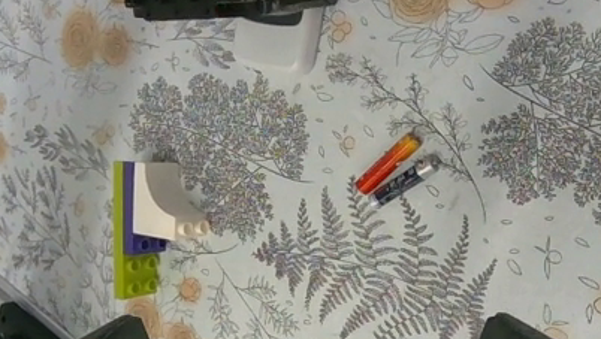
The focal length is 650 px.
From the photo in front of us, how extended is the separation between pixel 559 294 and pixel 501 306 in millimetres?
31

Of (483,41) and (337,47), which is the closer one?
(483,41)

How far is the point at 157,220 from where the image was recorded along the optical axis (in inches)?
16.71

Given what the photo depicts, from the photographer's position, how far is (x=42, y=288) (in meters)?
0.55

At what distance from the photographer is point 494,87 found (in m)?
0.34

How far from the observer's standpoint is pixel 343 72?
1.264 ft

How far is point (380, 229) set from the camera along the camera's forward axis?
14.60 inches

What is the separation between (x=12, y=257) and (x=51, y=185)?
0.286 feet

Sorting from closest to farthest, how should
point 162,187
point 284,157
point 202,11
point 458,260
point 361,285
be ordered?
point 202,11 → point 458,260 → point 361,285 → point 284,157 → point 162,187

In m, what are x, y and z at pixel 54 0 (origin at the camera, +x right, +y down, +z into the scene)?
(-0.193, -0.131, 0.530)

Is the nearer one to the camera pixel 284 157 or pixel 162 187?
pixel 284 157

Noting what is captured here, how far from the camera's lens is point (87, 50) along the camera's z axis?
0.51 meters

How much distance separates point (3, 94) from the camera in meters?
0.57

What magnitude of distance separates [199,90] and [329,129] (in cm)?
10.6

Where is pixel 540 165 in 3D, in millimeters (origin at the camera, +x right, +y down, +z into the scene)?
(120, -2, 322)

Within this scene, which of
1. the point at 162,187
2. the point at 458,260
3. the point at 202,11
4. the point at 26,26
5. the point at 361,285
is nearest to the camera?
the point at 202,11

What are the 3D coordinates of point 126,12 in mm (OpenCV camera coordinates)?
(-125, -111, 484)

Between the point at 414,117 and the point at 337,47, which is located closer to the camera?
the point at 414,117

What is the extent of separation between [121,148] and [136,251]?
0.09 meters

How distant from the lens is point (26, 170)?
55.5 cm

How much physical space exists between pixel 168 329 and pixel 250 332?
0.251 ft

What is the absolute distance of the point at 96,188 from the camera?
0.51 meters

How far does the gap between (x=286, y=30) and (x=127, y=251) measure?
0.18 meters
